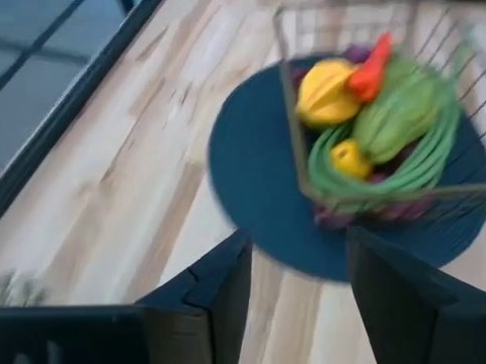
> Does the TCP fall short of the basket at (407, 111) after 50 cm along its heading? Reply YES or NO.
NO
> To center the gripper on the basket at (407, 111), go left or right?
It's right for the basket at (407, 111).
